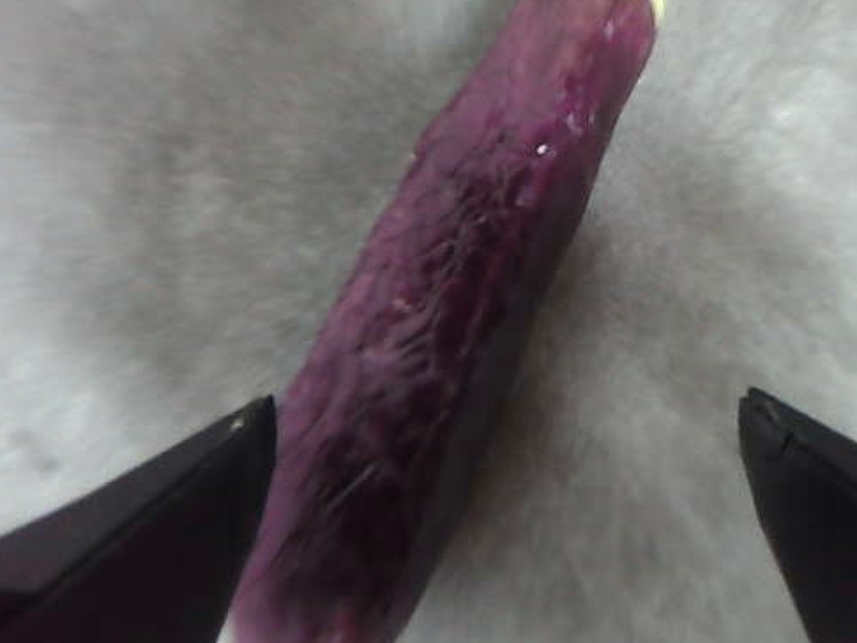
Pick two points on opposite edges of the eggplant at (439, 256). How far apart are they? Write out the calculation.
Physical size ≈ 3.7 cm
Edges: (372, 229), (539, 298)
Size in pixels = sqrt((539 - 372)^2 + (298 - 229)^2) = 181 px
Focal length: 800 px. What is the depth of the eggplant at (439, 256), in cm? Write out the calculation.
Depth = focal length * physical size / size in pixels = 800 * 3.7 / 181 = 16.4 cm
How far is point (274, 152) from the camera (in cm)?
20.2
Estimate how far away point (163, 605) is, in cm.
9.7
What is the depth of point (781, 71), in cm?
17.7
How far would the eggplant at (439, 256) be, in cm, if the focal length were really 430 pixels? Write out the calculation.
Depth = focal length * physical size / size in pixels = 430 * 3.7 / 181 = 8.8 cm
